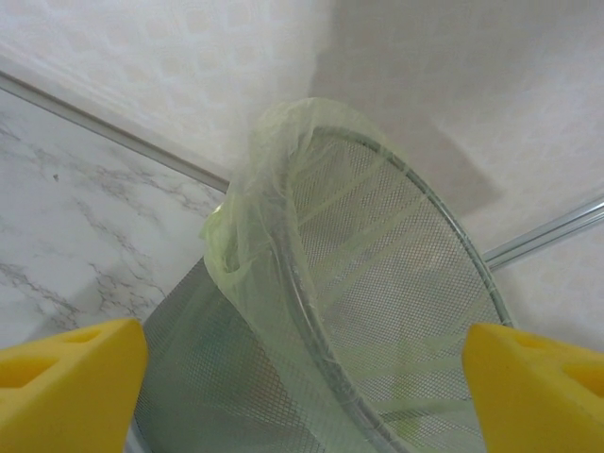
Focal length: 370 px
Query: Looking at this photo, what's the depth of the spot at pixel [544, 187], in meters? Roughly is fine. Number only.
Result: 0.67
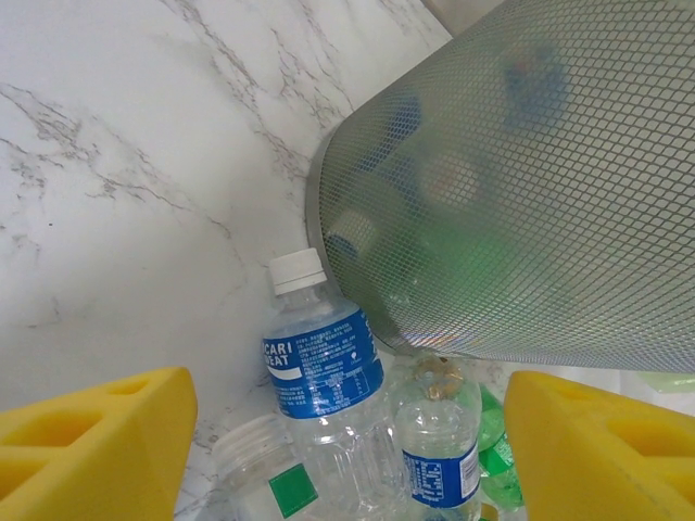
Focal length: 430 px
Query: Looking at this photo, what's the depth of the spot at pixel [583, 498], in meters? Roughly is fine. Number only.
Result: 0.06
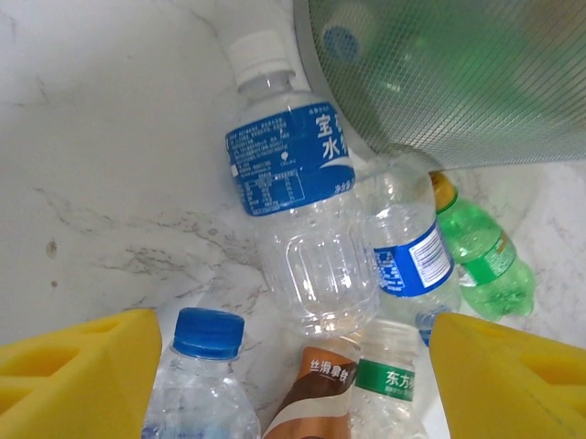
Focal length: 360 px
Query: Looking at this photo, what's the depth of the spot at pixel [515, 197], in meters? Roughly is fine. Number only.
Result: 0.43
